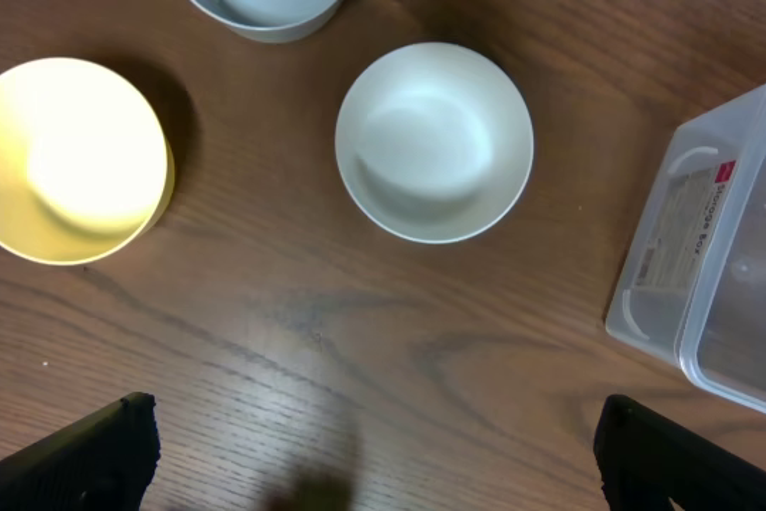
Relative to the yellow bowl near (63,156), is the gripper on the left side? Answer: No
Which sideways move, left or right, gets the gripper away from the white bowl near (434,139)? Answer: Left
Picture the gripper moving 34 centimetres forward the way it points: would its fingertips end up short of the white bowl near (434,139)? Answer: No
